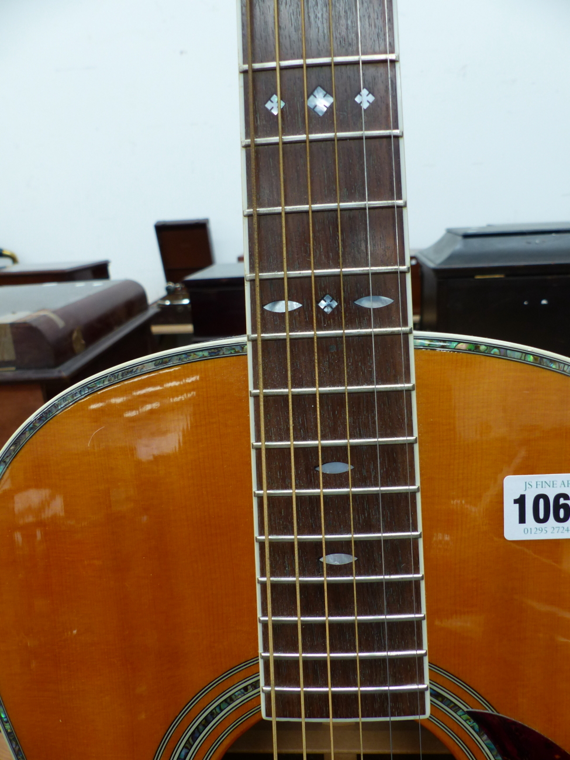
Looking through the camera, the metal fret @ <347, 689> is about 280 mm away.
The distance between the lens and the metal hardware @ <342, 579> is 277 mm.
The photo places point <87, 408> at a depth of 304 mm.
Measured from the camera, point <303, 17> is 253 mm away.
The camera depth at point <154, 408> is 304 mm.
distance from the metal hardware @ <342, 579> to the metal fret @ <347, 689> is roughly 39 mm
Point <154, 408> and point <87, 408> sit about 25 mm from each other.
